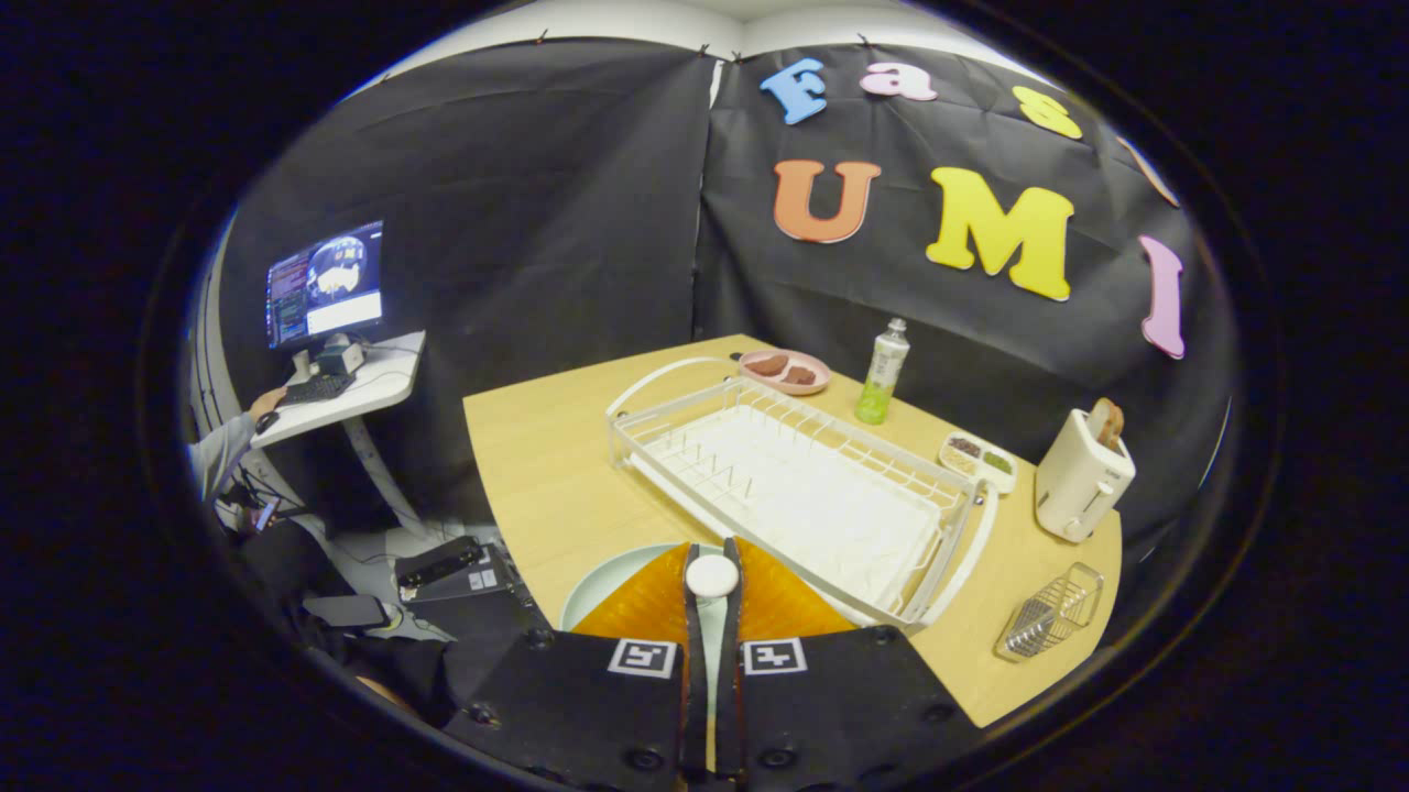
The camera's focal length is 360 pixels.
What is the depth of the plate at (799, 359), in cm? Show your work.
Physical size ≈ 20.1 cm
Edge pixels: (740, 359), (827, 381)
Size in the image = sqrt((827 - 740)^2 + (381 - 359)^2) = 90 px
Distance from the camera = focal length * physical size / size in the image = 360 * 20.1 / 90 = 80.4 cm
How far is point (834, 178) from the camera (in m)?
0.702
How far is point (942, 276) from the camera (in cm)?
62.4
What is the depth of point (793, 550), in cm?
31.8
